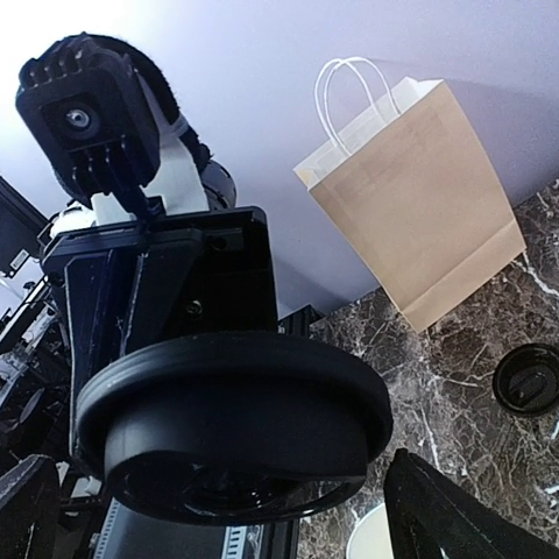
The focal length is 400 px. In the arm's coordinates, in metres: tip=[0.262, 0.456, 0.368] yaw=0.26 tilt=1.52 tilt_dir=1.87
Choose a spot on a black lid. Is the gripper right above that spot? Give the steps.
Black lid: pixel (530, 377)
Where the gripper would land: (222, 482)
Offset right in the picture ≈ 0.143 m
Offset up in the picture ≈ 0.187 m
Picture right, in the arm's axes = (cos(yaw), sin(yaw)) = (cos(0.26), sin(0.26)) = (0.966, 0.257)
Picture up, in the arm's axes = (-sin(yaw), cos(yaw)) = (-0.257, 0.966)
Move = offset right × picture right + offset up × picture up = 0.143 × (0.966, 0.257) + 0.187 × (-0.257, 0.966) = (0.090, 0.217) m
Goal = tip + move = (0.262, 0.456) + (0.090, 0.217) = (0.352, 0.673) m
Distance to move = √(0.090² + 0.217²) = 0.235 m
Lined up (within 0.02 m)? 0.235 ≥ 0.02, so no
